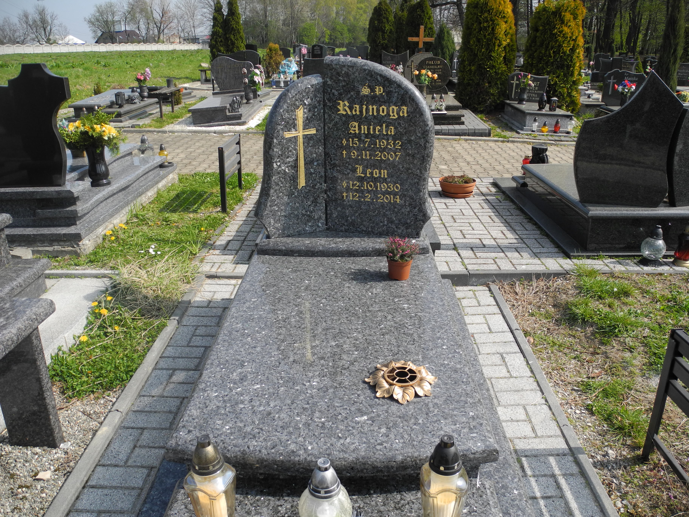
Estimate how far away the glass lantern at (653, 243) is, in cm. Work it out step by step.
Edges: (657, 225), (651, 266)
Actual span ≈ 26.2 cm
Span in the image = sqrt((657 - 651)^2 + (266 - 225)^2) = 41 px
Focal length ≈ 560 px
Depth = focal length * actual span / span in the image = 560 * 26.2 / 41 = 357.9 cm
